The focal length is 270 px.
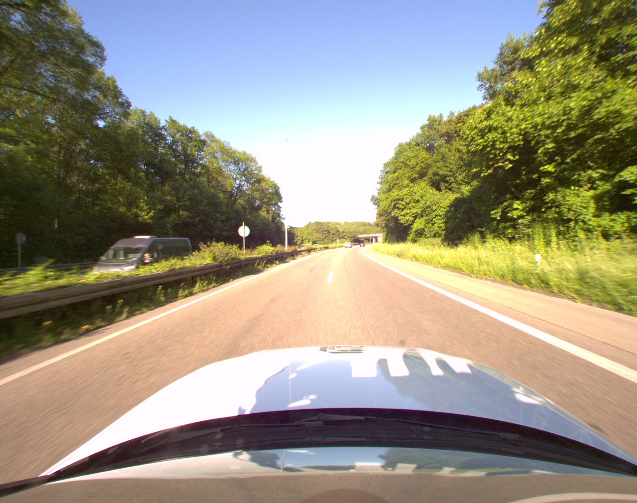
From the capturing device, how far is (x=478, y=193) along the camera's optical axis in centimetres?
1904

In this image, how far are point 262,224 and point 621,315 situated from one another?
6741 cm

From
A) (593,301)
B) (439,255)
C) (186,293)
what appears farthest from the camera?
(439,255)

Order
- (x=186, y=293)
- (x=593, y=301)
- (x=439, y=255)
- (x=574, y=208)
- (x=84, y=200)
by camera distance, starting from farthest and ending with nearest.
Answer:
(x=84, y=200), (x=439, y=255), (x=574, y=208), (x=186, y=293), (x=593, y=301)

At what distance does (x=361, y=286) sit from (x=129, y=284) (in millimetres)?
6622

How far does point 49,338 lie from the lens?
4.66 meters

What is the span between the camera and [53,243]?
23.5m

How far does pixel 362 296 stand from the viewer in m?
7.99

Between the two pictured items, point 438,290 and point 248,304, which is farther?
point 438,290

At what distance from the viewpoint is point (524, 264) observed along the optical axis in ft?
30.0

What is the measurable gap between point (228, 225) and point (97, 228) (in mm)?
21981

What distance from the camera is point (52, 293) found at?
5.09 metres

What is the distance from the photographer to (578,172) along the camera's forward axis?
36.3 ft

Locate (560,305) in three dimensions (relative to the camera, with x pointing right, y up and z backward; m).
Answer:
(5.79, -1.27, -6.17)

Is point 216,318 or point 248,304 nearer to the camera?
point 216,318

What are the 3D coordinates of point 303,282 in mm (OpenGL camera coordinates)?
(-557, -1199, -10924)

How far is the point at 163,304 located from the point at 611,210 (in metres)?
17.1

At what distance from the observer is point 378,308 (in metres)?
6.45

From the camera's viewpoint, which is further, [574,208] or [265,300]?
[574,208]

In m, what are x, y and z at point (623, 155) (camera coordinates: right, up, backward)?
(13.03, 4.04, -10.61)

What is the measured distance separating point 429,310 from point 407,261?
54.5 ft

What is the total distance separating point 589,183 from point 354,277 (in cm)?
1146

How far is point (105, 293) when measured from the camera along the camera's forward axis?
6230 mm
